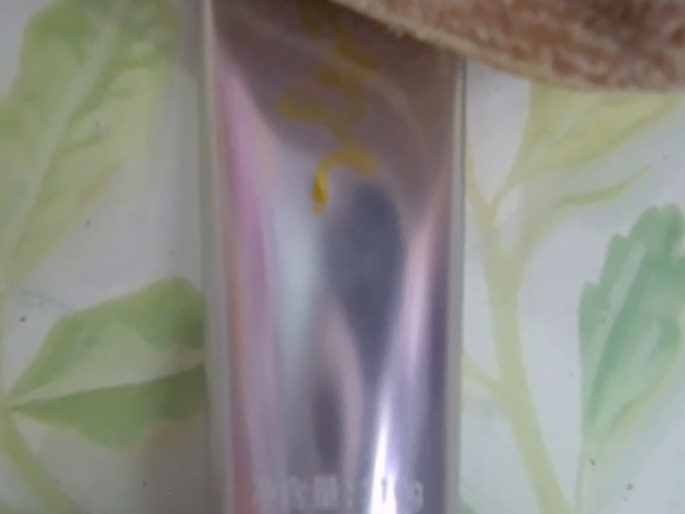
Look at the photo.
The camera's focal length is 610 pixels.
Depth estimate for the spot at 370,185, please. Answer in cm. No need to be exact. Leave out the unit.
9
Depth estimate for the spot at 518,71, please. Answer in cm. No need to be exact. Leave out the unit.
7
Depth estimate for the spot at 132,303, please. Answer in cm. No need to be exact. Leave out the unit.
10
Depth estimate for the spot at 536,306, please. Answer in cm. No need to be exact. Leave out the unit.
11
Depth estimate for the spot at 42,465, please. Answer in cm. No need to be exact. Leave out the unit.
10
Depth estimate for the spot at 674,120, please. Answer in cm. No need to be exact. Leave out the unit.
12
